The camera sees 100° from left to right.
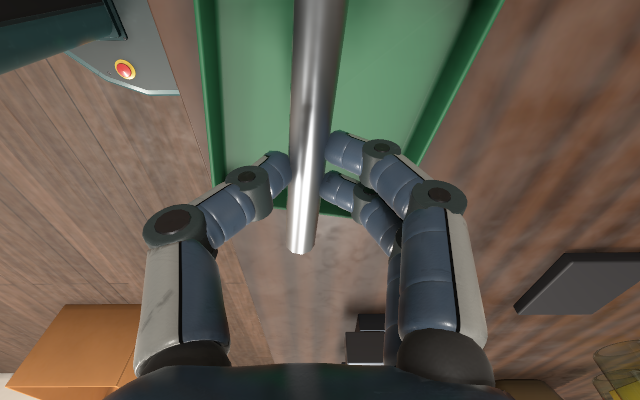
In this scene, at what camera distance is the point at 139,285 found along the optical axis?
72.09 inches

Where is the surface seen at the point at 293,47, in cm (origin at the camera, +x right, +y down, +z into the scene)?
(-0.8, -4.6, 8.2)

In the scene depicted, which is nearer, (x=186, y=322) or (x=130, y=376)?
(x=186, y=322)

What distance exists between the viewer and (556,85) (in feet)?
0.574

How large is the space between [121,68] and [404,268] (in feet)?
2.874

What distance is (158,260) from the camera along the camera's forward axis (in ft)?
0.228

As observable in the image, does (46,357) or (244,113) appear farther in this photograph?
(46,357)

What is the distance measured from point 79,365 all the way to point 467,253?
2472 mm

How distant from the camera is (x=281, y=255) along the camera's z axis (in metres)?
0.295

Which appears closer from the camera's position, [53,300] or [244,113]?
[244,113]

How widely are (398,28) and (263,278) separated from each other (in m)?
0.282

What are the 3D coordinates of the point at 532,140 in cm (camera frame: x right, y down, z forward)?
(15.9, -4.4, 20.2)

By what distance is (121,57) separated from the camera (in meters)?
0.671

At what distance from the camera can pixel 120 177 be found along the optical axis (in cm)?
122.2

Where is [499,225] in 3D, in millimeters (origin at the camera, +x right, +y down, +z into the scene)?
(175, 25, 264)

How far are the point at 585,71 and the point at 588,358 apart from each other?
61.3cm

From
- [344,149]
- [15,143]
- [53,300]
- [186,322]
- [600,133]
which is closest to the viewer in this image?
[186,322]

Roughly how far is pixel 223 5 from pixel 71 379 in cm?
240.5

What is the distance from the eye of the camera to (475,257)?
0.298 m

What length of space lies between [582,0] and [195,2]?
0.656 feet

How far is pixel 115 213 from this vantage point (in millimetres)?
1374

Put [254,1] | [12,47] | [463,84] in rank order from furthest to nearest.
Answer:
[12,47] > [463,84] > [254,1]

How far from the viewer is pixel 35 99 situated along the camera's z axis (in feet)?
3.230
